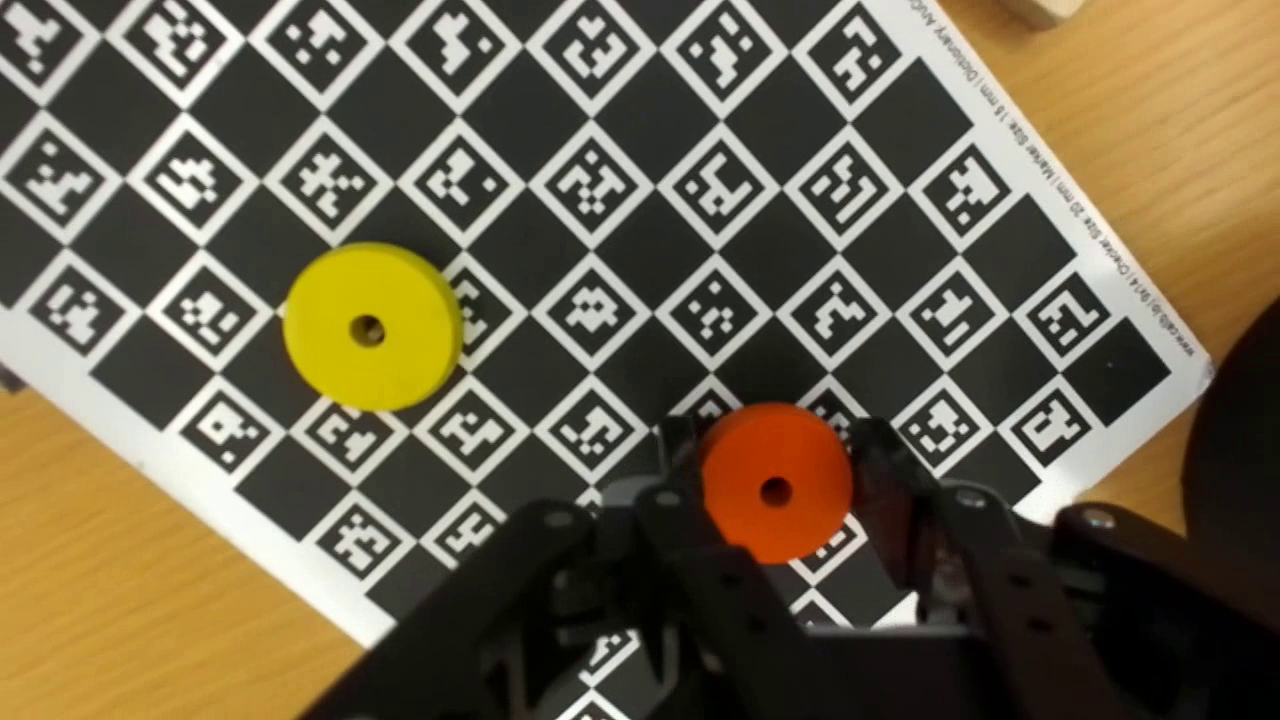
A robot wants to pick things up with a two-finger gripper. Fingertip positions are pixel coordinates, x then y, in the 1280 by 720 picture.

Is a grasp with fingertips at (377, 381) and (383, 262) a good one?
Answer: No

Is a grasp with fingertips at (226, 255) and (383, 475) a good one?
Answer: No

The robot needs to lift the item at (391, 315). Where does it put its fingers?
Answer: [[300, 207], [458, 429]]

